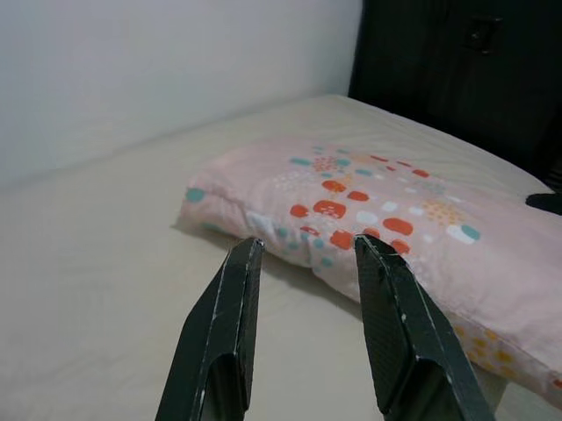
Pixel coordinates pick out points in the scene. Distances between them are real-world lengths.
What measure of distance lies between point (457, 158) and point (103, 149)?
89.6 centimetres

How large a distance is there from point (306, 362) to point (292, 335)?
40mm

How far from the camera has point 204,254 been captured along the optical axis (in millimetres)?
567

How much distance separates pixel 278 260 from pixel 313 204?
0.12m

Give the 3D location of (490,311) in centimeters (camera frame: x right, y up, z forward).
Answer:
(23.4, -11.8, 40.2)

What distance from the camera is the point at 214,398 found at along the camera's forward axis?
0.07m

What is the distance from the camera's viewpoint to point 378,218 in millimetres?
478

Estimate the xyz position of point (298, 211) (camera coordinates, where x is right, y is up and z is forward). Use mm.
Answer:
(18, -5, 498)

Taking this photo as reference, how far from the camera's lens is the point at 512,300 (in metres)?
0.41

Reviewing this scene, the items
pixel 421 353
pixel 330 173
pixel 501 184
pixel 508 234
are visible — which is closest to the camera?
pixel 421 353

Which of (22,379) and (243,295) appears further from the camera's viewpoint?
(22,379)

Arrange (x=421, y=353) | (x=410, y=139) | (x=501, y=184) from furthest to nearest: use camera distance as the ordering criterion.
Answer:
(x=410, y=139), (x=501, y=184), (x=421, y=353)

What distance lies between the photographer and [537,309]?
40.2 cm

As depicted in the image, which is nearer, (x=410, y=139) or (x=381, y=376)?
(x=381, y=376)

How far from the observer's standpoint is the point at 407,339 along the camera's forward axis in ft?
0.23

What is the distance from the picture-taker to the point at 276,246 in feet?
1.64

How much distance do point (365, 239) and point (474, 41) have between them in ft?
3.60

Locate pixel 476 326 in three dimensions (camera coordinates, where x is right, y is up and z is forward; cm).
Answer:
(21.8, -13.6, 40.2)

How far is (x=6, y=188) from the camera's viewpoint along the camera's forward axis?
0.72 metres

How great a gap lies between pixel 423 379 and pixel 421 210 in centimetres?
45.3

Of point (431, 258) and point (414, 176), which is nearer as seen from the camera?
point (431, 258)

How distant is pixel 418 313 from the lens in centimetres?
7.5
